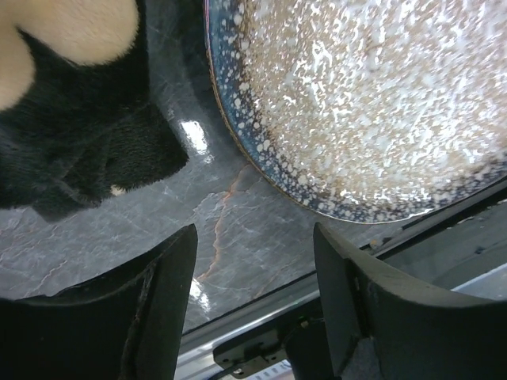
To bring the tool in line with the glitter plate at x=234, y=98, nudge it left.
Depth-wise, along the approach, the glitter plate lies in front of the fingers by 0.057 metres.
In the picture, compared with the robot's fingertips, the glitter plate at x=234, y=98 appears higher.
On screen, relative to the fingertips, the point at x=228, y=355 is lower.
